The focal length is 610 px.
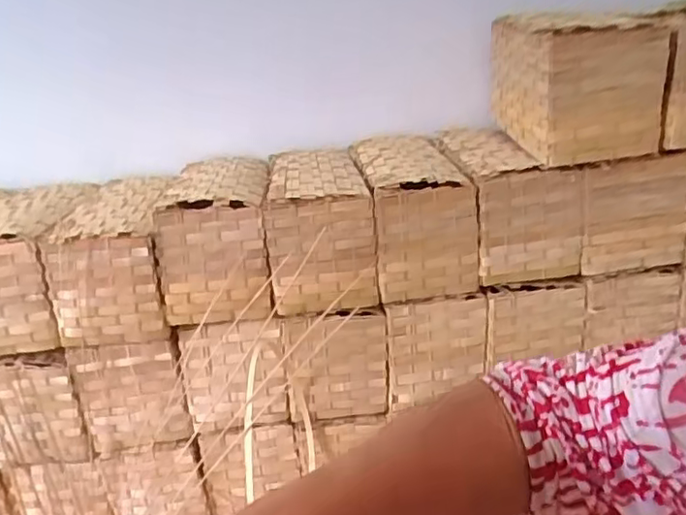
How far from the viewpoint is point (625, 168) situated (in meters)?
1.007

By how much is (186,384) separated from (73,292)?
25.6cm

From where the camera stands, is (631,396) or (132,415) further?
(132,415)

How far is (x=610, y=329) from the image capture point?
1.131 metres

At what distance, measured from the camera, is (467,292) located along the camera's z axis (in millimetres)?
1094

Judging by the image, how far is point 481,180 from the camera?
3.356ft

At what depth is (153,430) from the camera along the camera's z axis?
3.750 feet

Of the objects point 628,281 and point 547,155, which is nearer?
point 547,155

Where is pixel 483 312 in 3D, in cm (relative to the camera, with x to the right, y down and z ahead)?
(25.5, 10.1, 111.3)

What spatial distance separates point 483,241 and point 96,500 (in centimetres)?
88.5

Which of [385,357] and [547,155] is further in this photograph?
[385,357]

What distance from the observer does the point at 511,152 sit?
3.635 feet

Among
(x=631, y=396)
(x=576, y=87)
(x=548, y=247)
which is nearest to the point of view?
(x=631, y=396)

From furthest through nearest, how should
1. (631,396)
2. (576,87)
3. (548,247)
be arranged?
(548,247)
(576,87)
(631,396)

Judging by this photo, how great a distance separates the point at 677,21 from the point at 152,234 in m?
0.878

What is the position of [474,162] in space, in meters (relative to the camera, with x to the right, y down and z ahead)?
(0.236, -0.170, 1.107)

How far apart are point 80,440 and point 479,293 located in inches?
30.97

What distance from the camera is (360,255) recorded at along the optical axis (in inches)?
41.34

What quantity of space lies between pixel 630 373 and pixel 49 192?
4.294 ft

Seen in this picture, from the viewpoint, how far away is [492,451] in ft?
1.033

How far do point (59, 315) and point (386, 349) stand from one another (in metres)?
0.581

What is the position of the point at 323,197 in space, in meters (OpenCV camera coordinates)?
(-0.033, -0.100, 1.026)

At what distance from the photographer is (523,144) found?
112.0cm
